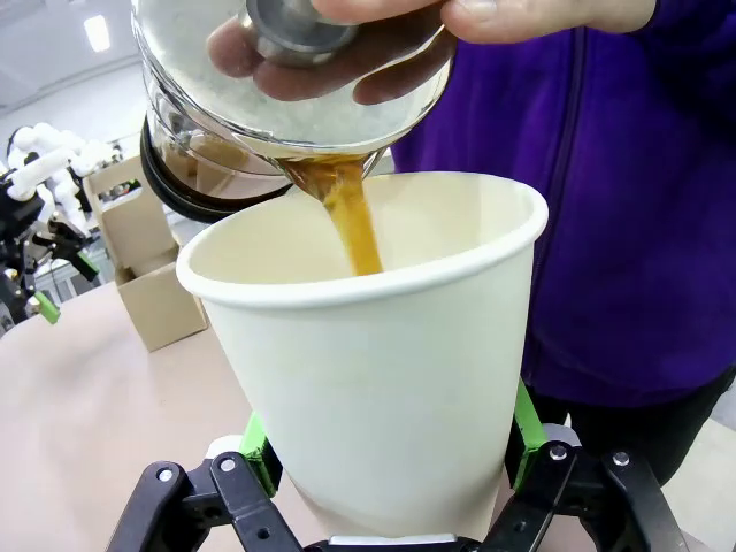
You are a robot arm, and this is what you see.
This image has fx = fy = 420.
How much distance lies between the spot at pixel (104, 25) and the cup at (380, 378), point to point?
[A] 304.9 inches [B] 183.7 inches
[B]
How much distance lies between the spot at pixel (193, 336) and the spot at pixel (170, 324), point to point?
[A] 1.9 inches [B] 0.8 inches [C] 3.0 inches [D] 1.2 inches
[D]
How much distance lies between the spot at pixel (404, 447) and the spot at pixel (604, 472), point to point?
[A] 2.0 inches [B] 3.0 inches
[A]
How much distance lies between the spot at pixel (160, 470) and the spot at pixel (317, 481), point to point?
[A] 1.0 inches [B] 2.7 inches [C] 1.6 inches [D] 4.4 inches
[C]
